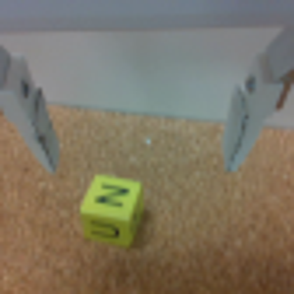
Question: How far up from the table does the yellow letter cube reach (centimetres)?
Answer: 3.5

